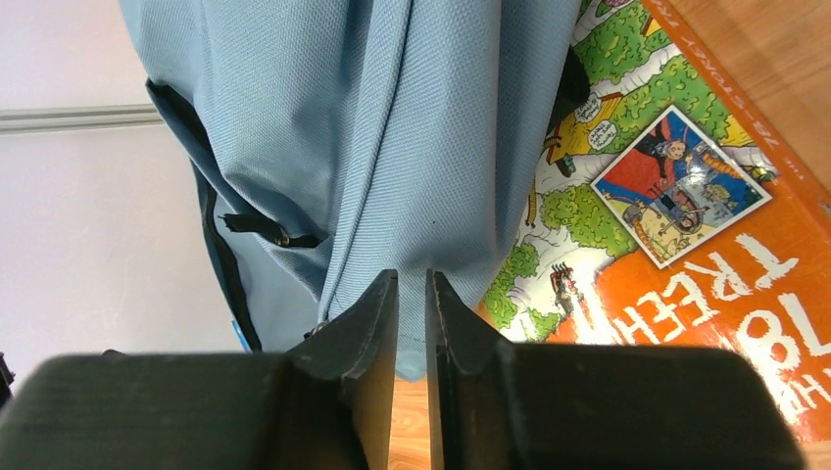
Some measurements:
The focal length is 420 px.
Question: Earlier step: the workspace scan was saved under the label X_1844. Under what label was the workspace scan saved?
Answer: The workspace scan was saved under the label X_1844.

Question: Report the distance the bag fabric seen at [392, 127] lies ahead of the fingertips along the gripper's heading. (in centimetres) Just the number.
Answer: 2.1

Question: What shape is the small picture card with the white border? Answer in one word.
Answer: Rectangular

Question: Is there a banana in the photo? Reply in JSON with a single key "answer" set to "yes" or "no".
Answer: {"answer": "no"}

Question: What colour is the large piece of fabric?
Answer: The fabric is light blue.

